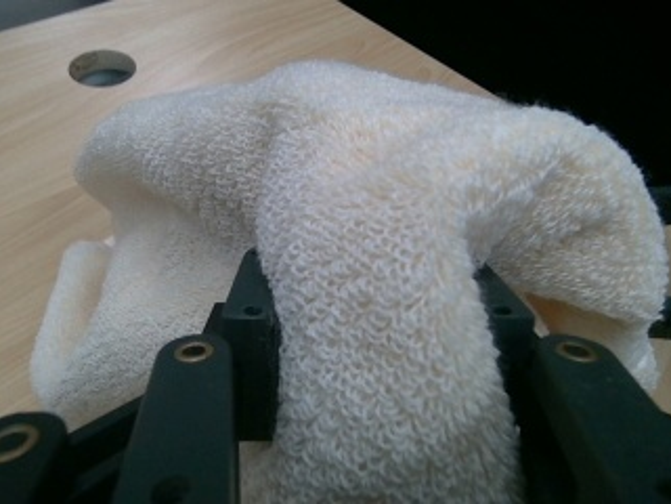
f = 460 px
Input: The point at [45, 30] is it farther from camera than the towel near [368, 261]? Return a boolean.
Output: True
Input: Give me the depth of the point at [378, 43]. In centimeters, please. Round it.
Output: Depth: 43 cm.
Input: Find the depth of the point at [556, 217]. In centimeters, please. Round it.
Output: Somewhere near 9 cm.
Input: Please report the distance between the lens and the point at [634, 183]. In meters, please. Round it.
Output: Somewhere near 0.10 m.
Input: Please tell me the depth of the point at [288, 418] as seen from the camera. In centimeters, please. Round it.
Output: About 8 cm.
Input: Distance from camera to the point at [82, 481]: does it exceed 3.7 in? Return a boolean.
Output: False
